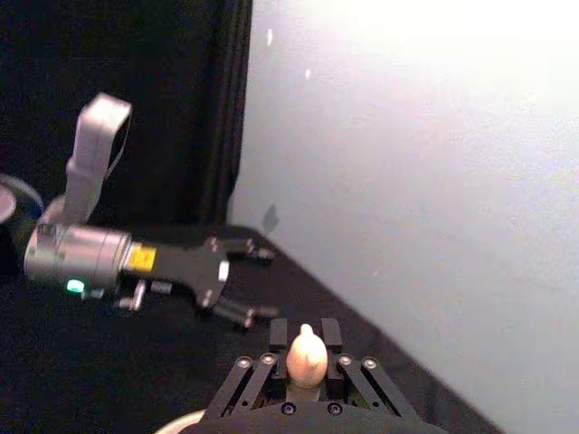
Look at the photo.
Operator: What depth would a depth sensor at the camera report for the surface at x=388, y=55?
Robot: 53.4 cm
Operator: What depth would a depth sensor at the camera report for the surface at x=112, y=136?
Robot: 23.5 cm
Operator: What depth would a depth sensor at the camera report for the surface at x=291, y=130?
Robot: 75.8 cm
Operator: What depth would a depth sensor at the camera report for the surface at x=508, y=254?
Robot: 39.6 cm
